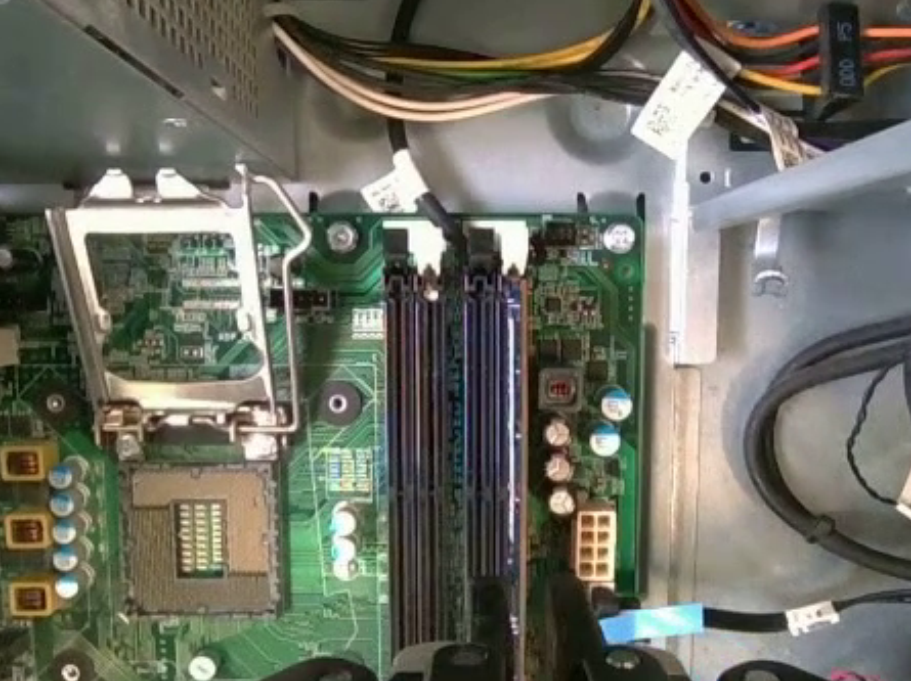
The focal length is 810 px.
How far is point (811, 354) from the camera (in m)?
0.225
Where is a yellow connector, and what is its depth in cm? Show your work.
Pixel: (23, 463)
Opposite edges: (1, 462), (54, 462)
Size in pixels = 54 - 1 = 53 px
Actual size ~ 1.4 cm
Distance from the camera = focal length * actual size / size in pixels = 810 * 1.4 / 53 = 21.4 cm
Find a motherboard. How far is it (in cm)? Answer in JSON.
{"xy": [146, 461], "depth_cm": 21.4}
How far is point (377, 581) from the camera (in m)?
0.221
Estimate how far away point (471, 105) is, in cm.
21.0
